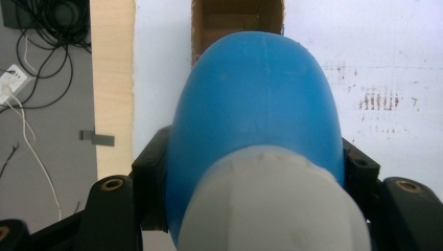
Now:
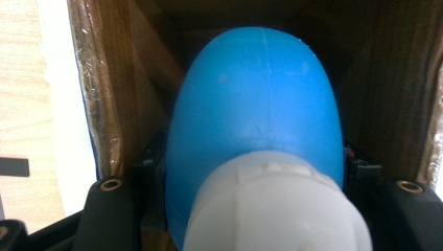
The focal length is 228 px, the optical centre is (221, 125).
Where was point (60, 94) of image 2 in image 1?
[137, 100]
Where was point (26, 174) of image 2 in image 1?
[112, 145]
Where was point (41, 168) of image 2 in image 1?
[121, 142]
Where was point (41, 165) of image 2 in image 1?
[122, 140]
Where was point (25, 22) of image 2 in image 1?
[123, 61]
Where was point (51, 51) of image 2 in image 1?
[136, 77]
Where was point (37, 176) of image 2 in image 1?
[118, 146]
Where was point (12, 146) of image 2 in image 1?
[106, 128]
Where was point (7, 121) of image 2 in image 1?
[106, 114]
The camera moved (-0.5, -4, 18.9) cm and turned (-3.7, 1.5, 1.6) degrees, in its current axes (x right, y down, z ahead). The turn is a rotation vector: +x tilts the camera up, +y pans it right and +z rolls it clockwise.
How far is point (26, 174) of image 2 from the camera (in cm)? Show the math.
In image 1: (112, 145)
Lens distortion: small
Without the rotation = (112, 145) rotated by (3.7, -1.5, -1.6) degrees = (105, 134)
Parallax in x = 105 - 26 = 79 px
Pixels from centre = 105 - 221 = -116 px
Depth = (focal length · move right - pixels from centre · move ahead) / parallax = (228 · (-0.5) - (-116) · 18.9) / 79 = (-114 - (-2192.4)) / 79 = 2078.4 / 79 = 26.3 cm
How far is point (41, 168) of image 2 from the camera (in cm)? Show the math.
In image 1: (121, 142)
Lens distortion: small
Without the rotation = (121, 142) rotated by (3.7, -1.5, -1.6) degrees = (114, 130)
Parallax in x = 114 - 41 = 73 px
Pixels from centre = 114 - 221 = -107 px
Depth = (focal length · move right - pixels from centre · move ahead) / parallax = (228 · (-0.5) - (-107) · 18.9) / 73 = (-114 - (-2022.3)) / 73 = 1908.3 / 73 = 26.1 cm
